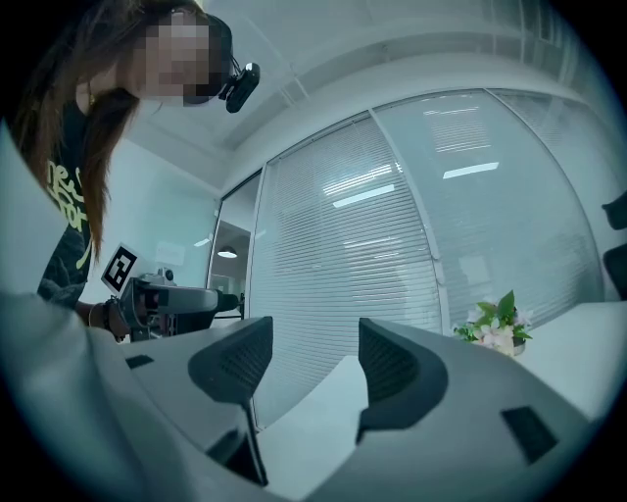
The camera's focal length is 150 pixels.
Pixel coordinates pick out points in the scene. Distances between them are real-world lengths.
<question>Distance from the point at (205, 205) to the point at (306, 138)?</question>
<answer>1.42m</answer>
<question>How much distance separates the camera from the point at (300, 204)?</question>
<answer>0.96m</answer>
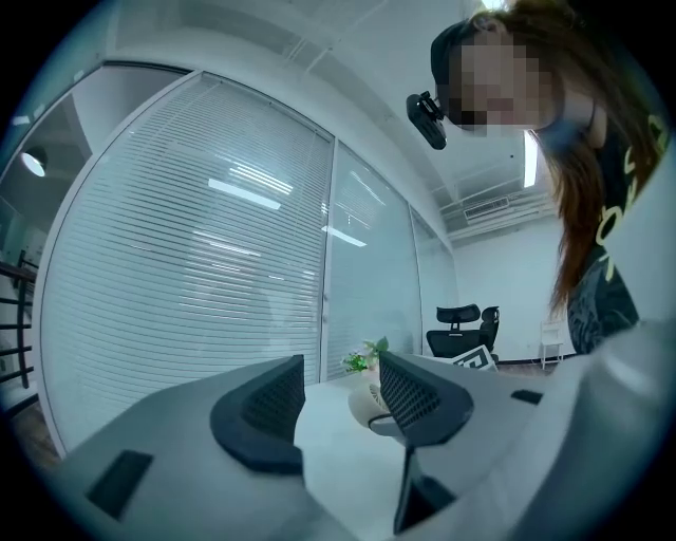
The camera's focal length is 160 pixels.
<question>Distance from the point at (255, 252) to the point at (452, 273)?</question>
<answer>3.33m</answer>
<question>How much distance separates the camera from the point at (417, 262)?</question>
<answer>1.50m</answer>
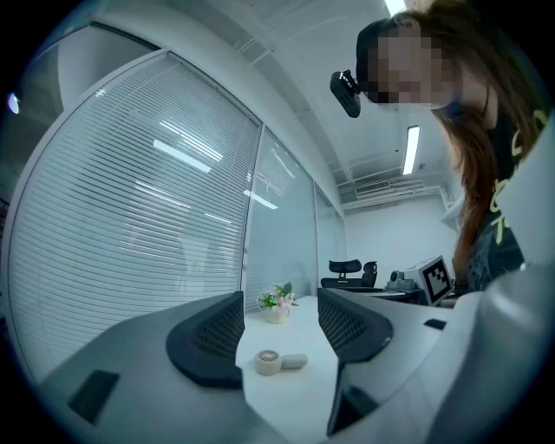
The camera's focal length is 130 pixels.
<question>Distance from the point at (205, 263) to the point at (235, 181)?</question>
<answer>0.50m</answer>
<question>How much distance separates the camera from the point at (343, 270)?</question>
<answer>1.21m</answer>
